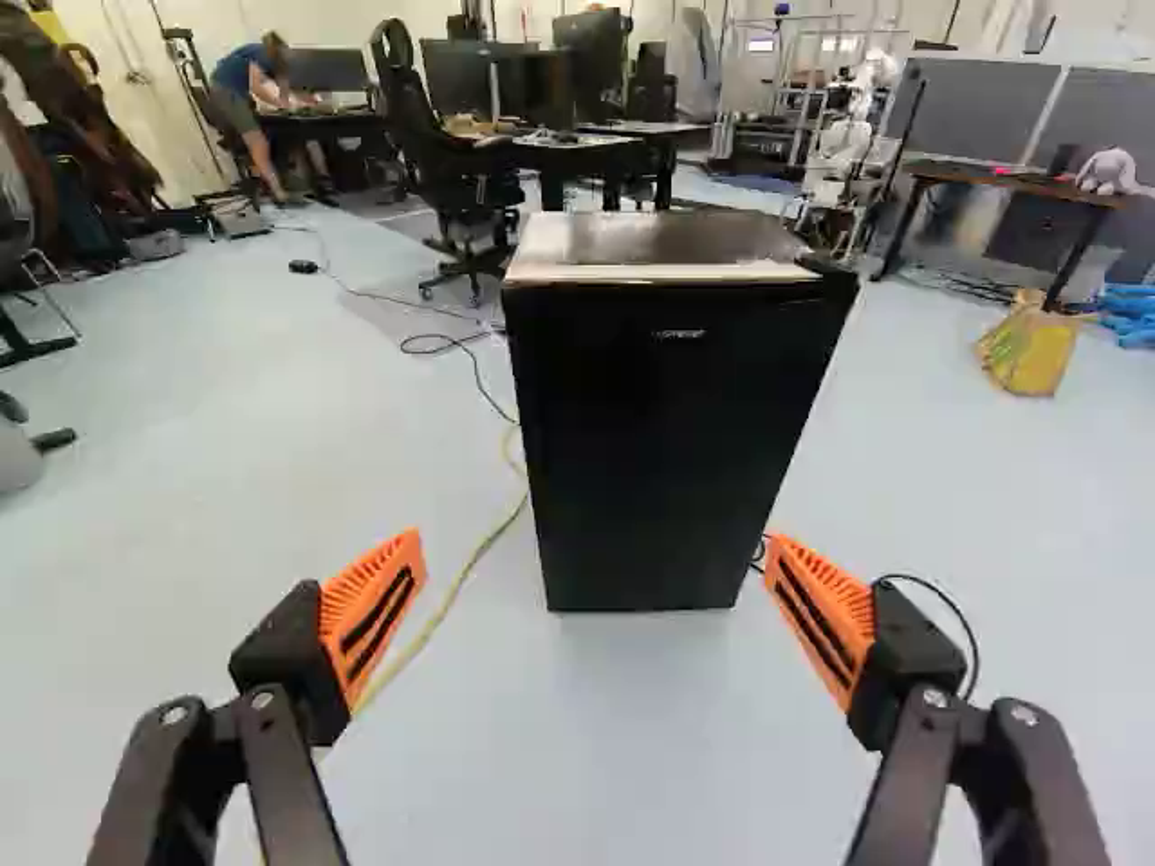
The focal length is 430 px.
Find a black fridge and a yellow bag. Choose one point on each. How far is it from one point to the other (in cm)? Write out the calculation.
Black fridge: pixel (650, 451), depth ≈ 72.0 cm
Yellow bag: pixel (1029, 347), depth ≈ 171.9 cm
Offset in the image plane ≈ 173.6 cm
Depth offset = 171.9 - 72.0 = 99.9 cm
Distance = √(offset in the image plane² + depth offset²) = √(173.6² + 99.9²) = 200.3 cm
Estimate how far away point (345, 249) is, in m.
3.443
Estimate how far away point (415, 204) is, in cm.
476.1
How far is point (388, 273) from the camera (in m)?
2.970
